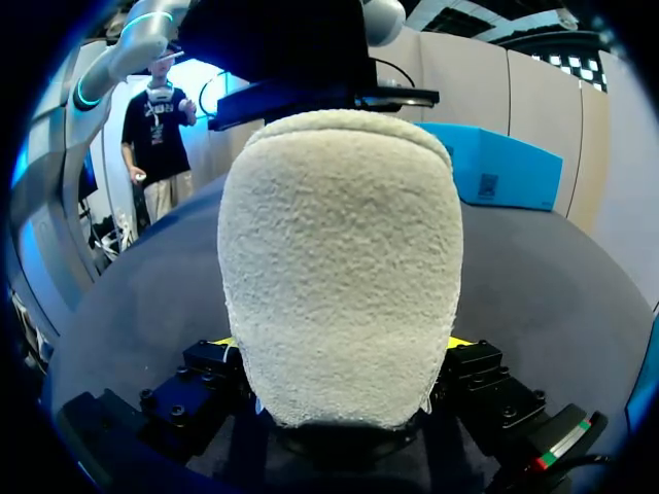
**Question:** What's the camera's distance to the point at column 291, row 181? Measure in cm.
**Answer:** about 4.6 cm

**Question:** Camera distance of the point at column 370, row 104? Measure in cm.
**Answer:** about 10.8 cm

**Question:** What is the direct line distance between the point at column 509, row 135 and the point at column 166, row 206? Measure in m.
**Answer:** about 2.569 m

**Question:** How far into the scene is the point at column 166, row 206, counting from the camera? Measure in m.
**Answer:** about 0.893 m

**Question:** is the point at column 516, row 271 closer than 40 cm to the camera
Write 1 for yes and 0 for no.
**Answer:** 1

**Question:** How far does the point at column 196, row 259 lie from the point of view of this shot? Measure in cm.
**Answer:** about 21.6 cm

